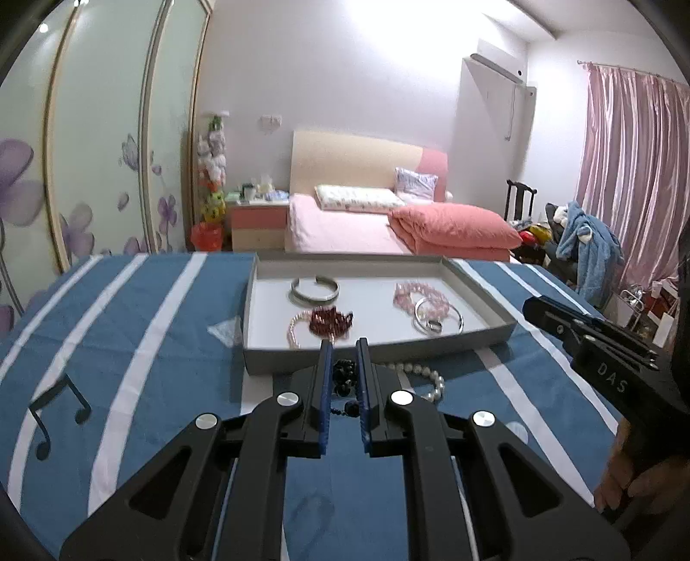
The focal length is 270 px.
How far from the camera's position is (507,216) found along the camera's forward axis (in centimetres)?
245.9

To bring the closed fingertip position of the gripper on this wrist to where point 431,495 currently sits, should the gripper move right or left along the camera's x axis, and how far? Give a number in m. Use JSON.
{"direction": "right", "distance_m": 0.018}

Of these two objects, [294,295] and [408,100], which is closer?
[294,295]

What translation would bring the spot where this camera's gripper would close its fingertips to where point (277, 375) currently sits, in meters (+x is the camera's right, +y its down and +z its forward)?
(-0.061, 0.053, 0.101)

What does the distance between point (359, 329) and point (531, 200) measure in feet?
9.58

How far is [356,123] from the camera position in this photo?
2.02 metres

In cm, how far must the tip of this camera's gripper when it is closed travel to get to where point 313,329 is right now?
16.4

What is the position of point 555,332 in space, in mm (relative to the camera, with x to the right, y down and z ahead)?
(131, 32, 124)

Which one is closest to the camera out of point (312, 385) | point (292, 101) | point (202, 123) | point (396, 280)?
point (312, 385)

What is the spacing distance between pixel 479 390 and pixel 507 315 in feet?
0.42

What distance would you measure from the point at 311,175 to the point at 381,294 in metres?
1.96

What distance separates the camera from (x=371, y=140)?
206.6 centimetres

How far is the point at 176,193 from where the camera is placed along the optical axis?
1.63 metres

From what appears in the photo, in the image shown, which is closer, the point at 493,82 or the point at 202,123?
the point at 202,123

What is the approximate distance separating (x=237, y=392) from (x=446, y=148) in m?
2.75

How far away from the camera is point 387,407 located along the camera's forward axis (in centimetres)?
7.4

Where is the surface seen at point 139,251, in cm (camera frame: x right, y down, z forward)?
(-115.6, -16.1, 117.2)

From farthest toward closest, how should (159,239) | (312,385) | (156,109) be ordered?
(159,239) → (156,109) → (312,385)

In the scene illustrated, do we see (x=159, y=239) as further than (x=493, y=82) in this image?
No

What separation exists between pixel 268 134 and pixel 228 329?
6.943ft

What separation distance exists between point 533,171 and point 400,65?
187.7cm

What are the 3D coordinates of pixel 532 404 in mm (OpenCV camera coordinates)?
(204, 135, 211)

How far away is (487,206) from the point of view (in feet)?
8.85

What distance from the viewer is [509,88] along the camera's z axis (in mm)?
2031

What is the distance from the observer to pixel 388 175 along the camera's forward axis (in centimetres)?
222.4

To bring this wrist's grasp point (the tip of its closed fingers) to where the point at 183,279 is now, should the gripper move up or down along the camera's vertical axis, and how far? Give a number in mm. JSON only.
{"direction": "up", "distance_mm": 36}

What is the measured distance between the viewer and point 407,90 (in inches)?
76.23
